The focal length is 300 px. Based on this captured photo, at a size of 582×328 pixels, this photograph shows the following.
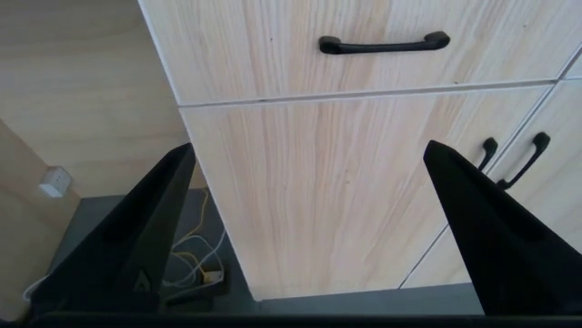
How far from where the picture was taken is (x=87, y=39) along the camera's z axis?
0.741 metres

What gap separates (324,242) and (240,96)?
46.1cm

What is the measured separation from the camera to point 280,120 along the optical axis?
38.2 cm

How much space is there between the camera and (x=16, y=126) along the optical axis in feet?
2.986

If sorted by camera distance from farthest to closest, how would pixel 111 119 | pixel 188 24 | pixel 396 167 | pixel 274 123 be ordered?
pixel 111 119
pixel 396 167
pixel 274 123
pixel 188 24

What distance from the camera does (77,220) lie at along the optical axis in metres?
1.140

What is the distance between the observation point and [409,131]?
0.440m

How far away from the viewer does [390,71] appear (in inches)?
13.77

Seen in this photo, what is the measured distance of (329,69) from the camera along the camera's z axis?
334 mm

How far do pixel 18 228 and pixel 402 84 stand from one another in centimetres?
120.6

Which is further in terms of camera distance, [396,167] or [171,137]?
[171,137]

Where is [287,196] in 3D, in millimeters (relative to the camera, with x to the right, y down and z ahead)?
(-9, 57, 526)

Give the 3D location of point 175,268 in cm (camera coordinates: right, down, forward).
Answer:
(-41.0, 36.3, 103.0)

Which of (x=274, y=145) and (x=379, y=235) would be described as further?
(x=379, y=235)

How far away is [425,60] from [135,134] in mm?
935

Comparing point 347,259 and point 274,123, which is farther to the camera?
point 347,259

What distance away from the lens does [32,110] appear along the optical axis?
0.877m

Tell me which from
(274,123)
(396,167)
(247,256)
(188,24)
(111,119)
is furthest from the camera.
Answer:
(111,119)

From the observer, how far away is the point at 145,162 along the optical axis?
108.9cm

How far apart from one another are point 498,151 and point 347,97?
33.1cm

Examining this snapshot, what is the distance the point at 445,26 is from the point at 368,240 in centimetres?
52.4

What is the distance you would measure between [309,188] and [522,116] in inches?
13.91

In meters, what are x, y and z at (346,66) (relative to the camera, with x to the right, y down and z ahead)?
(0.060, -0.110, 0.335)
